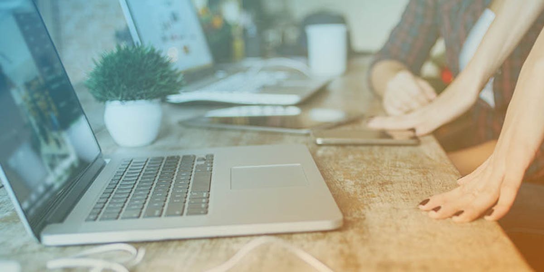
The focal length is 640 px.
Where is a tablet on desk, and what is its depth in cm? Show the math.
Position in the image: (274, 119)
Edges: (180, 122), (361, 115)
Apparent span = sqrt((361 - 180)**2 + (122 - 115)**2) = 181 px
Actual span ~ 24.7 cm
Distance from the camera = focal length * actual span / apparent span = 640 * 24.7 / 181 = 87.3 cm
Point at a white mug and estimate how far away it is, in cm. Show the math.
Position in the image: (327, 49)
Edges: (326, 24), (328, 76)
Apparent span = sqrt((328 - 326)**2 + (76 - 24)**2) = 52 px
Actual span ~ 9.8 cm
Distance from the camera = focal length * actual span / apparent span = 640 * 9.8 / 52 = 120.6 cm
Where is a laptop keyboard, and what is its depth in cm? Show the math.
Position in the image: (156, 188)
Edges: (90, 210), (210, 176)
Apparent span = sqrt((210 - 90)**2 + (210 - 176)**2) = 125 px
Actual span ~ 12.2 cm
Distance from the camera = focal length * actual span / apparent span = 640 * 12.2 / 125 = 62.5 cm
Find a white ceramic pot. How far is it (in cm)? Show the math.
Position in the image: (133, 121)
Edges: (104, 122), (160, 120)
Apparent span = sqrt((160 - 104)**2 + (122 - 120)**2) = 56 px
Actual span ~ 6.9 cm
Distance from the camera = focal length * actual span / apparent span = 640 * 6.9 / 56 = 78.9 cm
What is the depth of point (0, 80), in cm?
57.6
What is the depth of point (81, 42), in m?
0.887
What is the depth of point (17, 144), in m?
0.574
